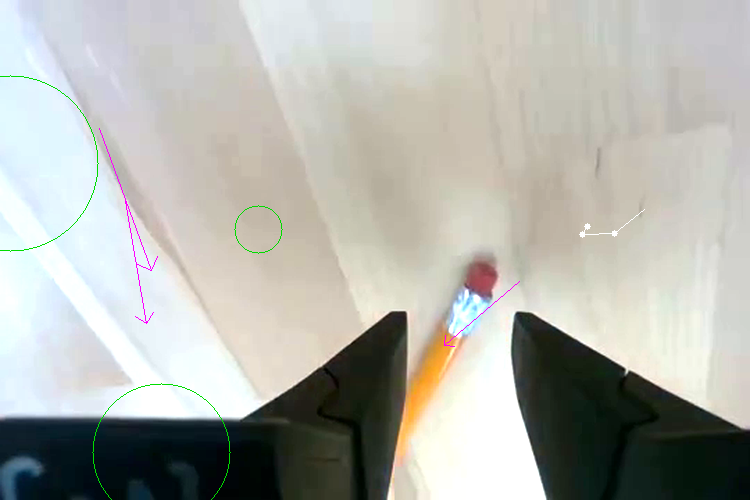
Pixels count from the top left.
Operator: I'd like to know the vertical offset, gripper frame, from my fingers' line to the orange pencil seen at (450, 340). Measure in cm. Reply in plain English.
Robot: Target offset 1.1 centimetres down.
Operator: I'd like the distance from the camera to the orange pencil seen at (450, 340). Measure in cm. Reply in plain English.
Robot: About 12.7 centimetres from the camera.
